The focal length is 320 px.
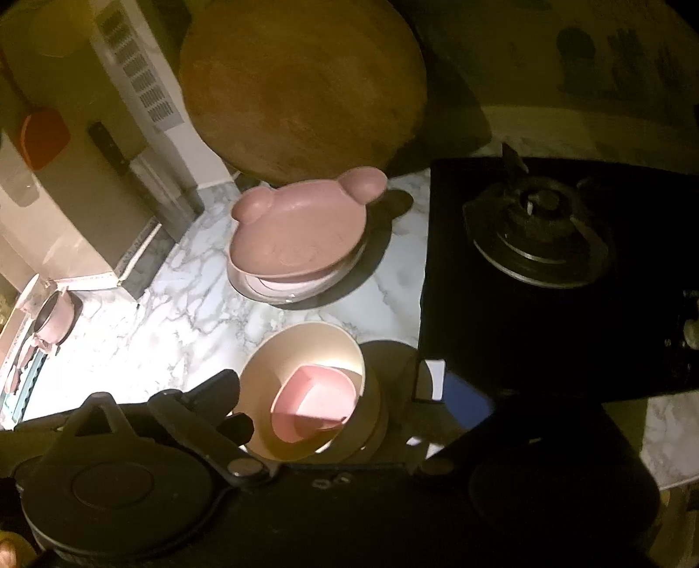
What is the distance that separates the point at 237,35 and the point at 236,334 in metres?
0.403

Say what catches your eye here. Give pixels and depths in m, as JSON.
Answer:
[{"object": "black hob", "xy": [546, 271], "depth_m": 0.299}]

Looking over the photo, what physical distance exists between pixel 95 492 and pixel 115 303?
0.645 m

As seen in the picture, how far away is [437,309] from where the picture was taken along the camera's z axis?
0.323m

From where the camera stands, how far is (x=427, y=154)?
0.513 metres

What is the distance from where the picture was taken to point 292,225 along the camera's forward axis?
441 millimetres

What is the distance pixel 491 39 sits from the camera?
0.362 m

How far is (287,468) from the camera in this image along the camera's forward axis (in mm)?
58

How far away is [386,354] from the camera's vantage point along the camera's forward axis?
318mm

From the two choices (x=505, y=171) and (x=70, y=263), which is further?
(x=70, y=263)

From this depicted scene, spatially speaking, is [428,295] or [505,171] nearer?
[428,295]

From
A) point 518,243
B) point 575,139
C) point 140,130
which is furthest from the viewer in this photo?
point 140,130

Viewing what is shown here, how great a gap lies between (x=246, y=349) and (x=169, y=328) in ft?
0.534

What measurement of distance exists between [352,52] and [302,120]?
0.434ft

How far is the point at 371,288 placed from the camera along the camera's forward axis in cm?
37.4

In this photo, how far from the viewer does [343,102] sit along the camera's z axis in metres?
0.386

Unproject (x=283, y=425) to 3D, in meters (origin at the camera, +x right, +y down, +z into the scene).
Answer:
(-0.046, 0.101, 0.239)

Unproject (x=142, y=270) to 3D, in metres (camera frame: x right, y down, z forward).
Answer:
(-0.367, -0.049, 0.515)
